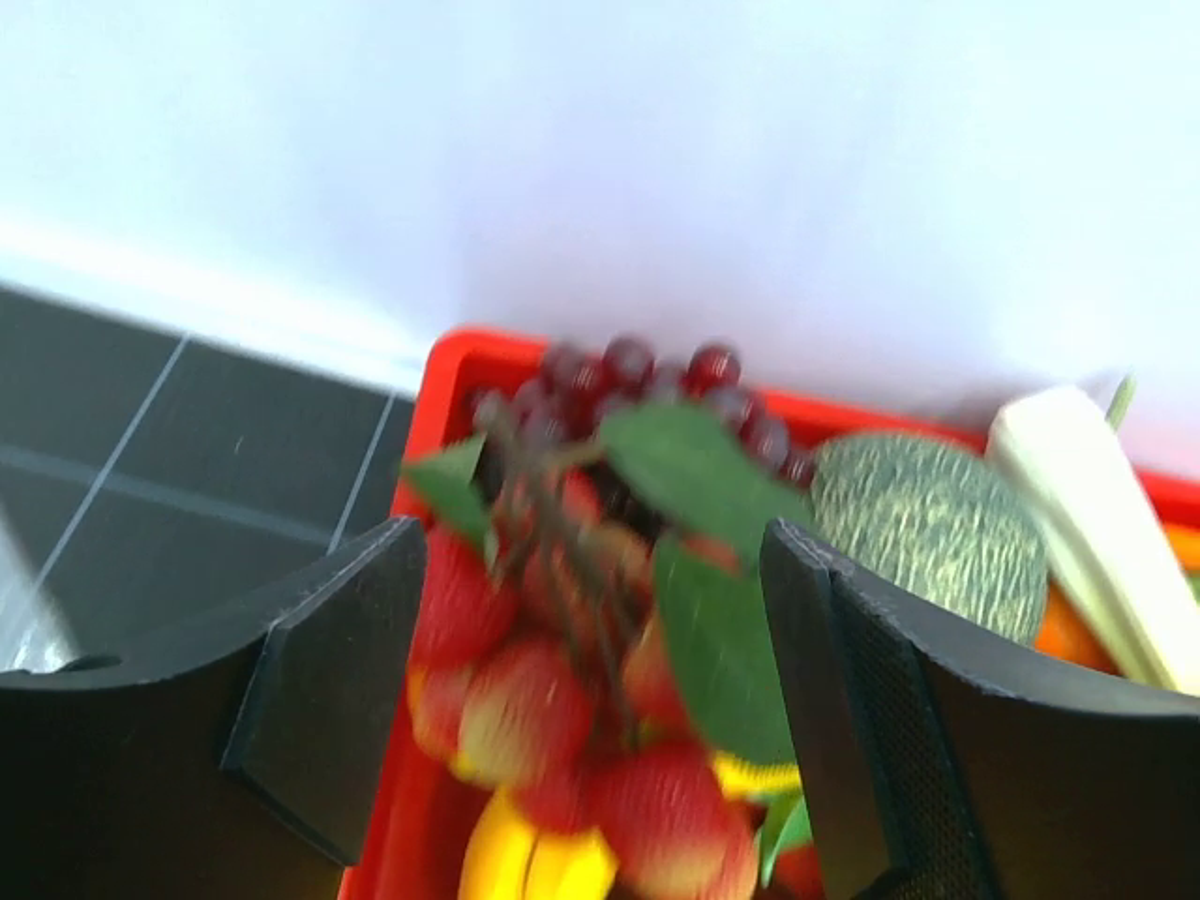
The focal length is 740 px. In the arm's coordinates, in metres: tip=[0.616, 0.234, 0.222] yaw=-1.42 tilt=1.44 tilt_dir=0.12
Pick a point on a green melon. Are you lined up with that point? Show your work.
Green melon: at (914, 507)
Where the gripper would land if lowered straight down: (537, 637)
Offset right in the image ~ 0.138 m
Offset up in the image ~ 0.062 m
Image right, in the arm's axes = (cos(yaw), sin(yaw)) = (cos(-1.42), sin(-1.42)) = (0.150, -0.989)
Image up, in the arm's axes = (-sin(yaw), cos(yaw)) = (0.989, 0.150)
Move = offset right * image right + offset up * image up = 0.138 * (0.150, -0.989) + 0.062 * (0.989, 0.150) = (0.082, -0.127) m
New position = tip + move = (0.616, 0.234) + (0.082, -0.127) = (0.698, 0.107) m
Distance to move = sqrt(0.082**2 + (-0.127)**2) = 0.151 m
Lined up (within 0.02 m)? 0.151 >= 0.02, so no
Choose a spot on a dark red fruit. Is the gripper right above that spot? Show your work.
Dark red fruit: at (715, 366)
Where the gripper would land if lowered straight down: (537, 637)
Offset right in the image ~ 0.065 m
Offset up in the image ~ 0.115 m
Image right, in the arm's axes = (cos(yaw), sin(yaw)) = (cos(-1.42), sin(-1.42)) = (0.150, -0.989)
Image up, in the arm's axes = (-sin(yaw), cos(yaw)) = (0.989, 0.150)
Move = offset right * image right + offset up * image up = 0.065 * (0.150, -0.989) + 0.115 * (0.989, 0.150) = (0.123, -0.047) m
New position = tip + move = (0.616, 0.234) + (0.123, -0.047) = (0.739, 0.187) m
Distance to move = sqrt(0.123**2 + (-0.047)**2) = 0.132 m
Lined up (within 0.02 m)? 0.132 >= 0.02, so no
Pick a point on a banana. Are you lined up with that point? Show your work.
Banana: at (514, 861)
Where the gripper would land if lowered straight down: (537, 637)
Offset right in the image ~ 0.007 m, after correcting for the viewing angle (in raw pixels, the point is left of the landing spot)
Offset up in the image ~ -0.052 m
Image right, in the arm's axes = (cos(yaw), sin(yaw)) = (cos(-1.42), sin(-1.42)) = (0.150, -0.989)
Image up, in the arm's axes = (-sin(yaw), cos(yaw)) = (0.989, 0.150)
Move = offset right * image right + offset up * image up = 0.007 * (0.150, -0.989) + (-0.052) * (0.989, 0.150) = (-0.050, -0.015) m
New position = tip + move = (0.616, 0.234) + (-0.050, -0.015) = (0.566, 0.219) m
Distance to move = sqrt((-0.050)**2 + (-0.015)**2) = 0.052 m
Lined up (within 0.02 m)? 0.052 >= 0.02, so no
